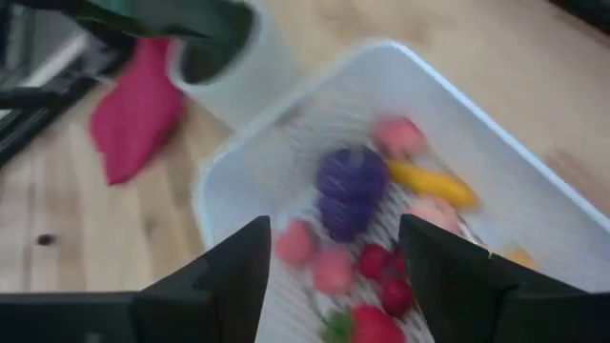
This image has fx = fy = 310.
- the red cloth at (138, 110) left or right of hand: left
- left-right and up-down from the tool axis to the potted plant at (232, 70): left 7cm and up 5cm
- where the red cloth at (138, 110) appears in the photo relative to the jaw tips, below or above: above
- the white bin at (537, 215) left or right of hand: right
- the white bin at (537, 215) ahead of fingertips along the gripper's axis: 4cm
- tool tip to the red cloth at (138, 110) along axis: 27cm
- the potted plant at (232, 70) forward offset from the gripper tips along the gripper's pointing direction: 16cm
